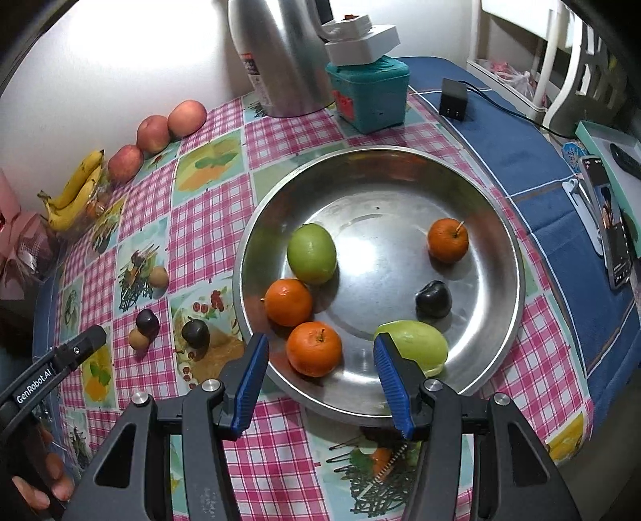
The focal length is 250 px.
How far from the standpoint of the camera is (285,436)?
161mm

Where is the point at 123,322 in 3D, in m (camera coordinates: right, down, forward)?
(-0.247, 0.059, 0.233)

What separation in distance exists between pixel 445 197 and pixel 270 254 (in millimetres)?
167

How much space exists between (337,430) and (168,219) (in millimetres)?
307

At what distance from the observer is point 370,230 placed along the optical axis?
0.211m

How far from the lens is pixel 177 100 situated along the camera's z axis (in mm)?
319

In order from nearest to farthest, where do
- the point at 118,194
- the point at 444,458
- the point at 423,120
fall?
the point at 444,458
the point at 423,120
the point at 118,194

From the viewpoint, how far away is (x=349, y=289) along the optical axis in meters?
0.197

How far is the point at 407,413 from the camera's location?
0.064m

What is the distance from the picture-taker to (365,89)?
0.639ft

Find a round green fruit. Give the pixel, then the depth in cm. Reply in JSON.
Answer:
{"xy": [311, 253], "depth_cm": 17.6}

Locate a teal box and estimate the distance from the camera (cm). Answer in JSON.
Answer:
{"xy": [369, 98], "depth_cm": 20.6}

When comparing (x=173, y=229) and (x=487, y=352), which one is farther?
(x=173, y=229)

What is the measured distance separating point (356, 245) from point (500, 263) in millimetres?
126

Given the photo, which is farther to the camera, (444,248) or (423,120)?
(423,120)

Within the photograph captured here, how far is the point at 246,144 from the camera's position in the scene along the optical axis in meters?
0.288

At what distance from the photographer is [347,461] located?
14.2 cm

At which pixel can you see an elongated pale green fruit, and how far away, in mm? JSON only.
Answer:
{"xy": [417, 345], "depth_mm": 141}

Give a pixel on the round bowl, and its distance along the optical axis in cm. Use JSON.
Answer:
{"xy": [501, 225], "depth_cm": 15.7}

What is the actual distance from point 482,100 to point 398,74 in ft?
0.699

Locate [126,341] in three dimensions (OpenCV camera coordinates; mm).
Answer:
(-235, 80, 223)
